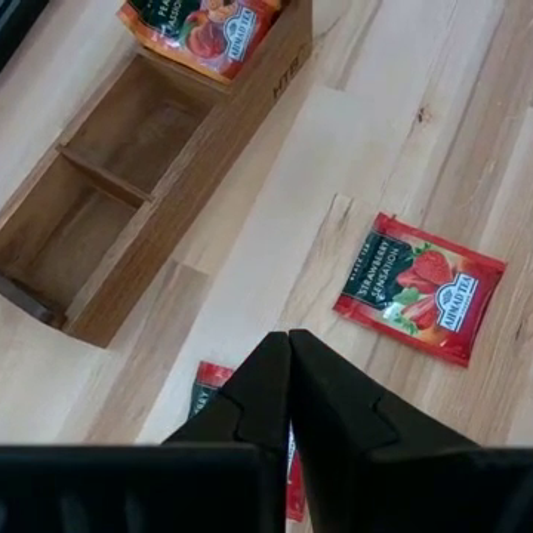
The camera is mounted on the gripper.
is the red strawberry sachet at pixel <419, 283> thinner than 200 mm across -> yes
